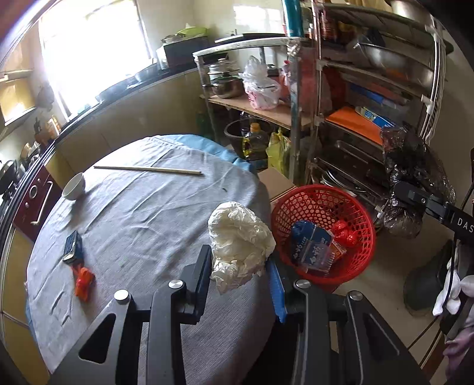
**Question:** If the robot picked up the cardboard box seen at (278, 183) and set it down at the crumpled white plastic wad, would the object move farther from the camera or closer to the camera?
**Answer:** Closer.

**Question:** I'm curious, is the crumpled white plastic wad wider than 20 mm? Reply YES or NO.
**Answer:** YES.

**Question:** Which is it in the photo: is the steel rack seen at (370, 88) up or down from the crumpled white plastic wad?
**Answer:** Up.

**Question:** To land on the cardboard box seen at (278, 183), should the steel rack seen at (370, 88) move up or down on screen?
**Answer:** Down.

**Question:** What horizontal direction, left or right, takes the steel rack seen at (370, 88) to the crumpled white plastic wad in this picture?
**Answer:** Left.

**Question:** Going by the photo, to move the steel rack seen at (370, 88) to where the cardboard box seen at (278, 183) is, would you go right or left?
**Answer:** Left.

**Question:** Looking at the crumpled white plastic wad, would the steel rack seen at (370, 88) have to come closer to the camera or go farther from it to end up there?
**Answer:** Closer.

